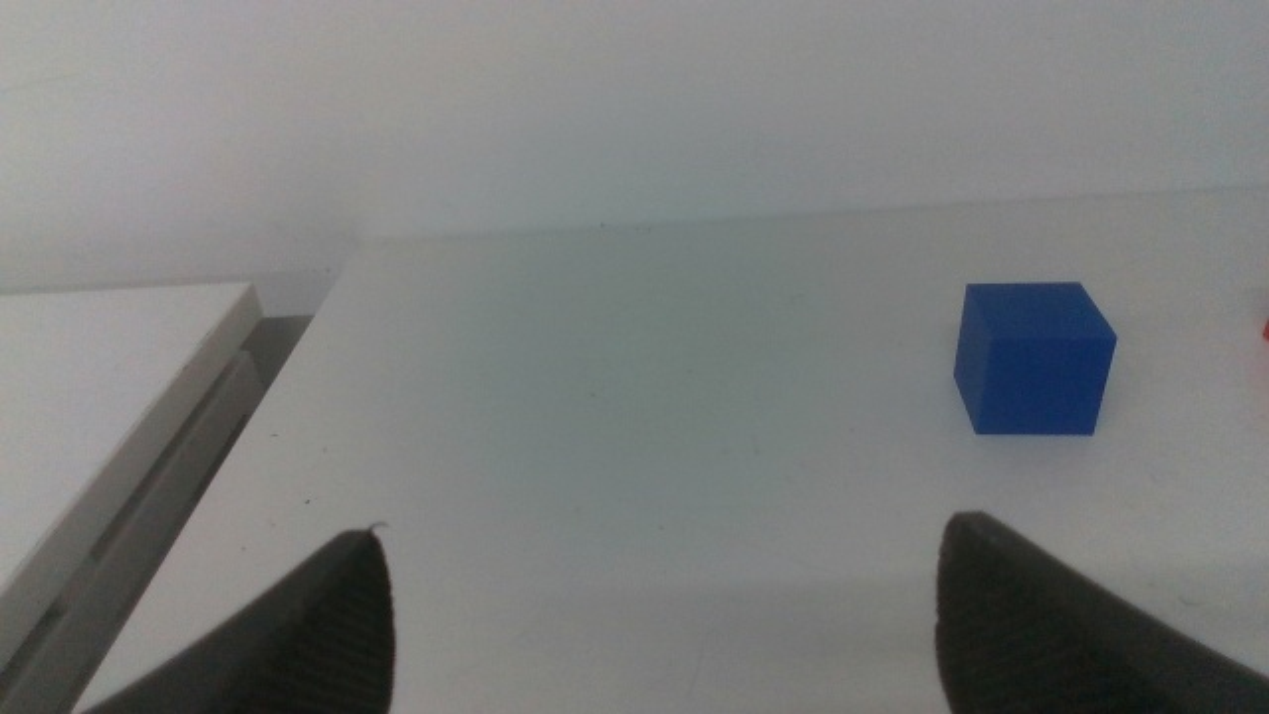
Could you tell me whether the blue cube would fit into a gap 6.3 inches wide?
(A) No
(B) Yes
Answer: (B) Yes
